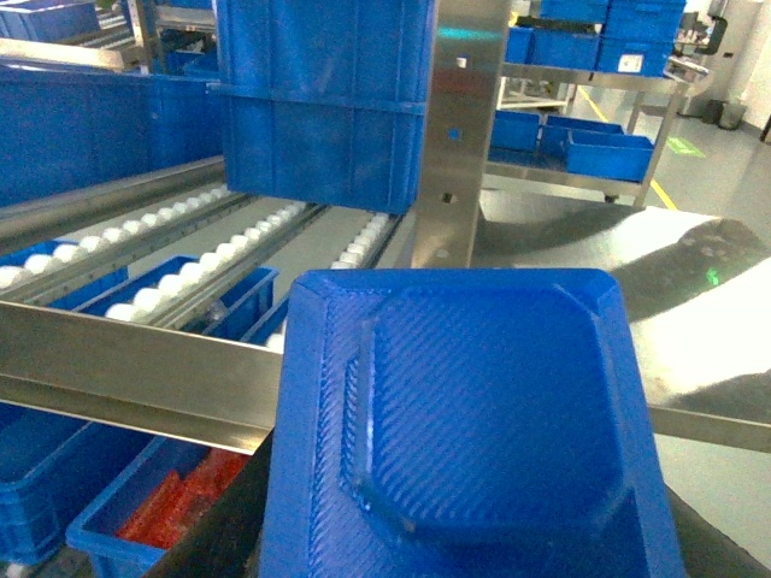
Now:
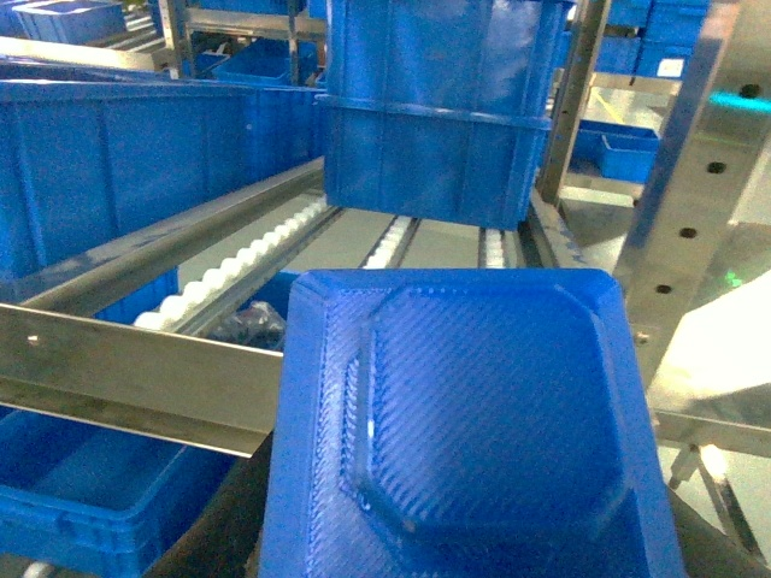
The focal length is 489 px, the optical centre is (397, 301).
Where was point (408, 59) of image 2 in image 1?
[289, 48]
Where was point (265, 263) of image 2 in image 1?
[133, 241]
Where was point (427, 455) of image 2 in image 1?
moved
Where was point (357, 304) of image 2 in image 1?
moved
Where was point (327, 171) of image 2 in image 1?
[225, 158]
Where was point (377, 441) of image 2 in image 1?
moved
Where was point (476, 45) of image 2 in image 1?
[349, 34]
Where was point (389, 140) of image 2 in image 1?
[280, 127]
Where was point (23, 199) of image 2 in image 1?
out of view
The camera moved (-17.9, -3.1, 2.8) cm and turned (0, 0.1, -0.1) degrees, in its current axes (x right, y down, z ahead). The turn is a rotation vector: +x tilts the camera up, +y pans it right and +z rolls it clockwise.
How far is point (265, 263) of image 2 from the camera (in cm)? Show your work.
Match in image 1: (133, 241)
Lens distortion: small
With the camera's turn undone = (133, 241) rotated by (0, -0.1, 0.1) degrees = (132, 240)
Disparity in x = 132 − 265 = -133 px
Pixels from centre = 132 − 397 = -265 px
Depth = (focal length × move right − pixels from centre × move ahead) ÷ disparity = (489 × (-17.9) − (-265) × 2.8) ÷ (-133) = (-8753.1 − (-742)) ÷ (-133) = -8011.1 ÷ (-133) = 60.2 cm
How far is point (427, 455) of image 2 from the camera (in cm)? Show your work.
Match in image 1: it moved, so can't triangulate
Depth ≈ 6.5 cm
